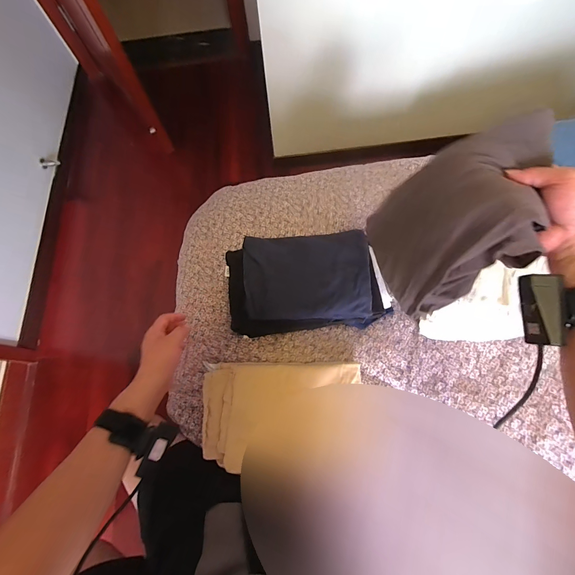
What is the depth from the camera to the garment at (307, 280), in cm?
53.7
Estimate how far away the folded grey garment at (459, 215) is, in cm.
38.7
